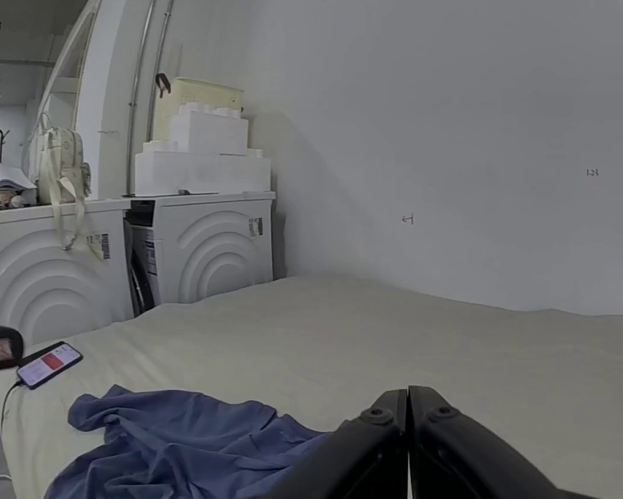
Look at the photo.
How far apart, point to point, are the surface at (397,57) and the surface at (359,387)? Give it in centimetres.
117 cm.
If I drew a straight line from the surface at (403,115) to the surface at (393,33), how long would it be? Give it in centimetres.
36 cm.
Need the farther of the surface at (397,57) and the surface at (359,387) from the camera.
The surface at (397,57).
